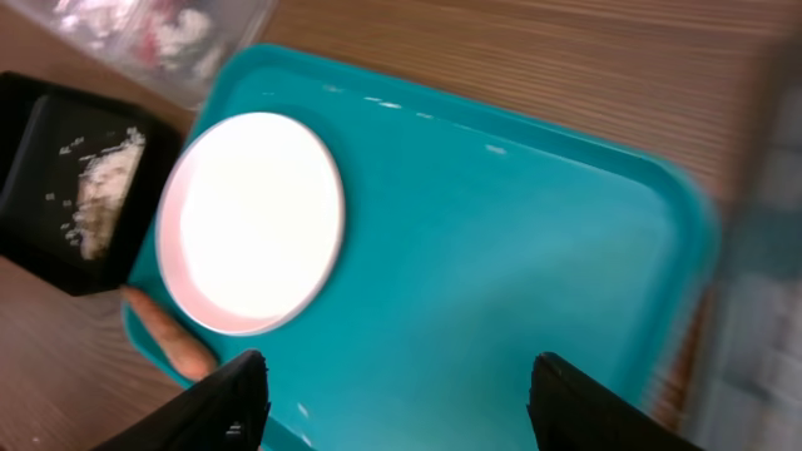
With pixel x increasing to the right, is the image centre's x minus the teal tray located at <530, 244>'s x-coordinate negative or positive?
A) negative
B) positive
A
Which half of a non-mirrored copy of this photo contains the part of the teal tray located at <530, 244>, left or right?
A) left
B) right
B
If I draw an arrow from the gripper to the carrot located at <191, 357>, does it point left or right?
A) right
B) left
B
